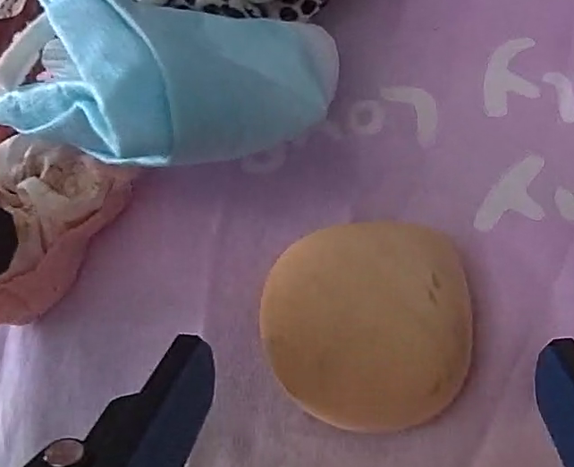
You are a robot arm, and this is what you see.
The point at (x=237, y=124) nearer to the lens than the point at (x=459, y=158)?
yes
farther from camera: the point at (x=358, y=144) or the point at (x=423, y=360)?
the point at (x=358, y=144)
Which one is closer up, the point at (x=299, y=184) or the point at (x=55, y=110)?
the point at (x=55, y=110)
I want to know how far the point at (x=491, y=170) is from the camera. (in inches)
5.3 inches
